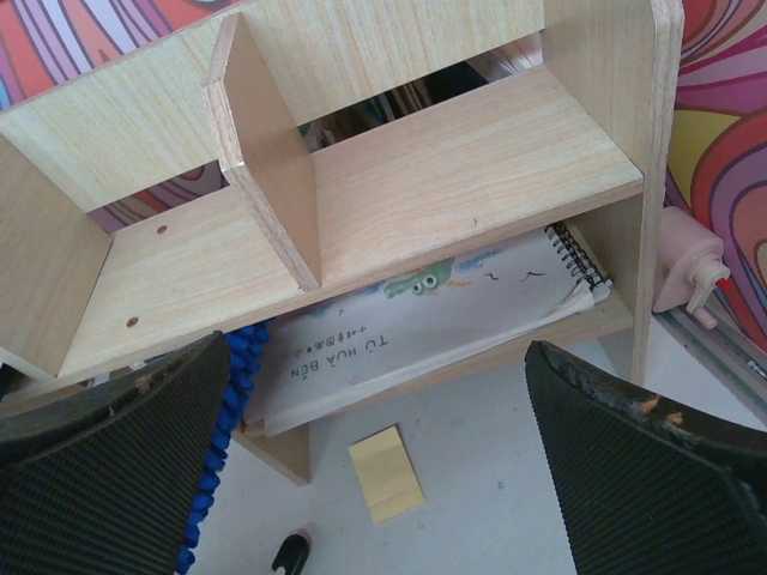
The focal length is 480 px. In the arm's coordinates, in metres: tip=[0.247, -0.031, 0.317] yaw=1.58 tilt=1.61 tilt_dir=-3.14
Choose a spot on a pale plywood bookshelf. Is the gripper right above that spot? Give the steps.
Pale plywood bookshelf: pixel (560, 140)
Going straight down, the gripper lands at: (514, 567)
Offset right in the image ≈ 0.090 m
Offset up in the image ≈ 0.167 m
Image right, in the arm's axes = (cos(yaw), sin(yaw)) = (cos(1.58), sin(1.58)) = (-0.009, 1.000)
Image up, in the arm's axes = (-sin(yaw), cos(yaw)) = (-1.000, -0.009)
Move = offset right · image right + offset up · image up = 0.090 · (-0.009, 1.000) + 0.167 · (-1.000, -0.009) = (-0.168, 0.088) m
New position = tip + move = (0.247, -0.031) + (-0.168, 0.088) = (0.079, 0.057) m
Length of the move = √((-0.168)² + 0.088²) = 0.190 m
Lined up (within 0.02 m)? 0.190 ≥ 0.02, so no
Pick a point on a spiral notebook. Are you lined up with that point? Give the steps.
Spiral notebook: pixel (348, 347)
Going straight down, the gripper lands at: (514, 567)
Offset right in the image ≈ -0.090 m
Offset up in the image ≈ 0.135 m
Image right, in the arm's axes = (cos(yaw), sin(yaw)) = (cos(1.58), sin(1.58)) = (-0.009, 1.000)
Image up, in the arm's axes = (-sin(yaw), cos(yaw)) = (-1.000, -0.009)
Move = offset right · image right + offset up · image up = -0.090 · (-0.009, 1.000) + 0.135 · (-1.000, -0.009) = (-0.134, -0.091) m
New position = tip + move = (0.247, -0.031) + (-0.134, -0.091) = (0.113, -0.122) m
Length of the move = √((-0.134)² + (-0.091)²) = 0.162 m
Lined up (within 0.02 m)? 0.162 ≥ 0.02, so no
